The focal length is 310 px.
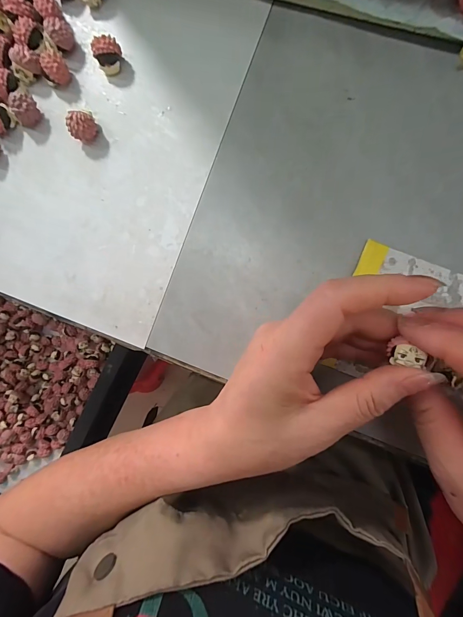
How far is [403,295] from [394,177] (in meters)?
0.115

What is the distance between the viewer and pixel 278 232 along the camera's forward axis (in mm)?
222

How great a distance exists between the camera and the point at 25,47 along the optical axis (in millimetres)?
230

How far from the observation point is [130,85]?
23.7 centimetres

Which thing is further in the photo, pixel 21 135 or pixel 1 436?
pixel 1 436

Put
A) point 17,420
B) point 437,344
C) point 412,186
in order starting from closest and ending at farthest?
point 437,344, point 412,186, point 17,420

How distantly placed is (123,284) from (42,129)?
0.458 feet

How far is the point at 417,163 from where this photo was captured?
21.1 centimetres

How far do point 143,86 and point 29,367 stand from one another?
0.506 m

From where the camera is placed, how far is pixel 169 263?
23.0 cm

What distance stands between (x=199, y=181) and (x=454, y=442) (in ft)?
0.722

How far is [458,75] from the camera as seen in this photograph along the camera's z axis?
211 millimetres

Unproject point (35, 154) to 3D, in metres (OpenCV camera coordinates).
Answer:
(-0.154, -0.121, 0.244)

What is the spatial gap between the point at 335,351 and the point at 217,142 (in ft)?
0.558

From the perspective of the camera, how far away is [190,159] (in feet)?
0.754

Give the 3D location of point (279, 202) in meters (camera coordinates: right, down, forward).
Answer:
(0.034, -0.075, 0.221)

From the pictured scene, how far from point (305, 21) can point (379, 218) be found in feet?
0.500

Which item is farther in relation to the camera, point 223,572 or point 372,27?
point 372,27

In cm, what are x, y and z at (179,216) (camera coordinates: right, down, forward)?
(-3.8, -6.8, 23.0)

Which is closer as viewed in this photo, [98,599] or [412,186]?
[98,599]

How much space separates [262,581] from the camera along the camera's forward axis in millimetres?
176

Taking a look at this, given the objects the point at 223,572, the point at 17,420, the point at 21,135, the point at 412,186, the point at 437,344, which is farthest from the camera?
the point at 17,420

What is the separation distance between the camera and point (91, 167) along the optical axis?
0.782 feet
